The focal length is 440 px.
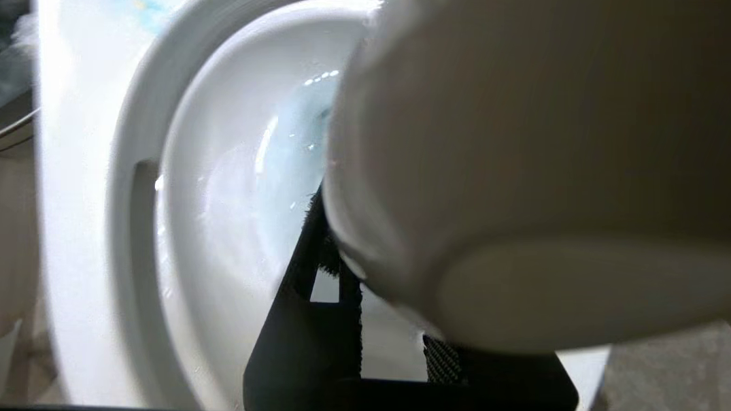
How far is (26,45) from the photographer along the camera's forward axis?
47.1cm

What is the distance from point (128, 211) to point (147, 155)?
0.147 feet

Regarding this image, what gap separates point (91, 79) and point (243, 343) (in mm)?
240

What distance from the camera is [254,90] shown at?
14.70 inches

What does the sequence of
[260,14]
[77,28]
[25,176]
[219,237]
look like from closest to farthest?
[77,28], [260,14], [219,237], [25,176]

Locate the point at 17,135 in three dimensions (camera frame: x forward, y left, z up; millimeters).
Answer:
(399, 336, 67)

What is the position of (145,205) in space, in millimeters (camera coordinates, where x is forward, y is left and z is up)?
(321, 167, 0)

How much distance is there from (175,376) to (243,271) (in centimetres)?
10.8

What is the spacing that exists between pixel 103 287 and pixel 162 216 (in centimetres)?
8.1

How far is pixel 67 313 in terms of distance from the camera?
26.7cm

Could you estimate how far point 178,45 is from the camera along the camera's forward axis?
284mm

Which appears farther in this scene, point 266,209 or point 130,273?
point 266,209

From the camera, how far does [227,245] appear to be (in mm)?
398

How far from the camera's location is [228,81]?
1.138 ft

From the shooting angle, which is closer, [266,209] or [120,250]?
[120,250]

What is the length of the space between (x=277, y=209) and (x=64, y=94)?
21.0 centimetres

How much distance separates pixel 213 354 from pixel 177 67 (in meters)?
0.229

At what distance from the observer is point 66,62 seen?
0.265 meters

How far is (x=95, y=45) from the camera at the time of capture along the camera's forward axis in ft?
0.870

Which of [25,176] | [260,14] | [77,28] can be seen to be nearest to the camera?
[77,28]

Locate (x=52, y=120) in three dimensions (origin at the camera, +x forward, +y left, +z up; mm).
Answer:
(265, 200, 54)

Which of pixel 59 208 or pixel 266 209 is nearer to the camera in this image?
pixel 59 208

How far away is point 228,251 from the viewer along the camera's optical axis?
399mm
